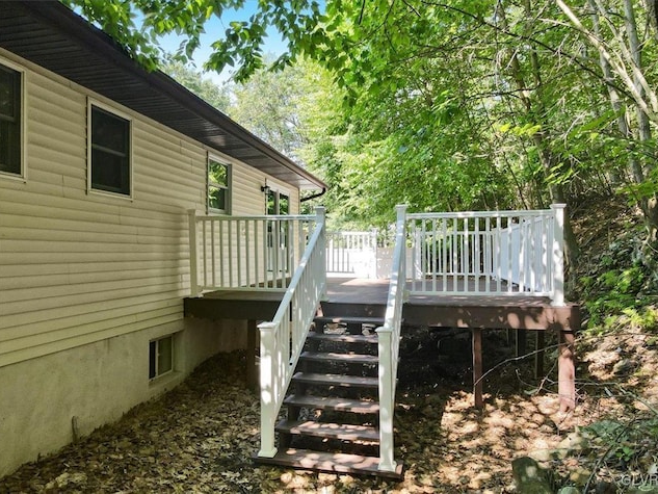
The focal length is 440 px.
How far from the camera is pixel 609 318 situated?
6226mm

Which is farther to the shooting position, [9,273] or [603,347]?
[603,347]

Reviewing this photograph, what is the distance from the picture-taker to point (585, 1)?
18.6ft

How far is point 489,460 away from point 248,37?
476cm

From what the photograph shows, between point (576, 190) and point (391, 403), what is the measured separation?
8875mm

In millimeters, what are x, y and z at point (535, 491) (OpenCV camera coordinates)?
(1607, 1898, 3379)

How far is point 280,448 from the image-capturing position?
14.2 feet

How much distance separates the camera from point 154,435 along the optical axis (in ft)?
15.4

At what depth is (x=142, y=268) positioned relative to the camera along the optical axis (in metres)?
5.63

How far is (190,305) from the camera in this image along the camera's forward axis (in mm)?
6370

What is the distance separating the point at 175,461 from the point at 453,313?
11.5 ft

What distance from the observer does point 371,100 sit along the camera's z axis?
1003 centimetres

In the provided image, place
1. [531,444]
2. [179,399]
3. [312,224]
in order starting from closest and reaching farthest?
[531,444]
[179,399]
[312,224]

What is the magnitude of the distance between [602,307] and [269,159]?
6257 millimetres

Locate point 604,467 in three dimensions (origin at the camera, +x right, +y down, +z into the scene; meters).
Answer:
(2.24, 1.79, 3.53)

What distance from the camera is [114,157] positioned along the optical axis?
5222mm

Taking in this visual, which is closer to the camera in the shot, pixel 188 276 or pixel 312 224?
pixel 188 276

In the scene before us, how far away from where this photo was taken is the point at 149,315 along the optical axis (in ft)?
18.7

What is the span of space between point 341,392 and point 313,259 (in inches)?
72.7

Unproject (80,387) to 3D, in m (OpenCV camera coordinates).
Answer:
(-2.58, 1.46, 4.52)

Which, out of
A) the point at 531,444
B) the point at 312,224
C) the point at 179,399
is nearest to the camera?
the point at 531,444

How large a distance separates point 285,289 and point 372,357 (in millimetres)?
1721

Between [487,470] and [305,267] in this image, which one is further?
[305,267]
